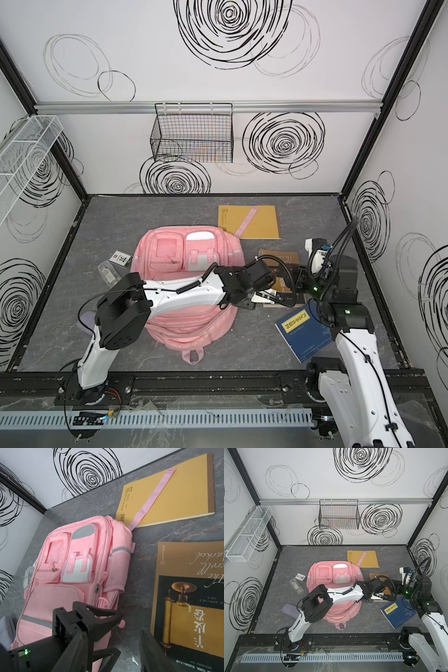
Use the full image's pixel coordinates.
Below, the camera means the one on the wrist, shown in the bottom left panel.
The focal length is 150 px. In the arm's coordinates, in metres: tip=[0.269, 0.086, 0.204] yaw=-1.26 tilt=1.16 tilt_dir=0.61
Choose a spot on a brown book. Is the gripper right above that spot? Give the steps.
Brown book: pixel (206, 605)
Going straight down, the gripper lands at: (179, 649)
Gap right in the picture ≈ 0.055 m
Gap up in the picture ≈ 0.053 m
Picture right, in the arm's axes = (cos(yaw), sin(yaw)) = (cos(-1.26), sin(-1.26)) = (0.306, -0.952)
Picture up, in the arm's axes = (-sin(yaw), cos(yaw)) = (0.952, 0.306)
Move = gap right × picture right + gap up × picture up = 0.055 × (0.306, -0.952) + 0.053 × (0.952, 0.306) = (0.067, -0.036) m
New position = tip + move = (0.269, 0.086) + (0.067, -0.036) = (0.336, 0.050) m
Length of the move = √(0.067² + (-0.036)²) = 0.076 m
Lined up (within 0.02 m)? 0.076 ≥ 0.02, so no
